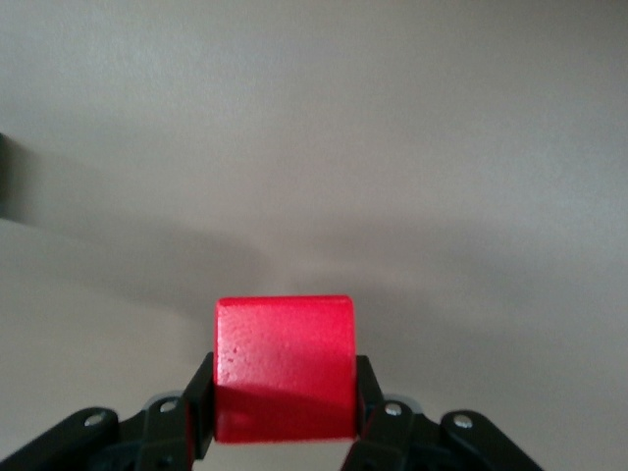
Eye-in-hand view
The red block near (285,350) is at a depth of 13.9 centimeters.
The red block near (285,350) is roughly 5.1 centimeters across.
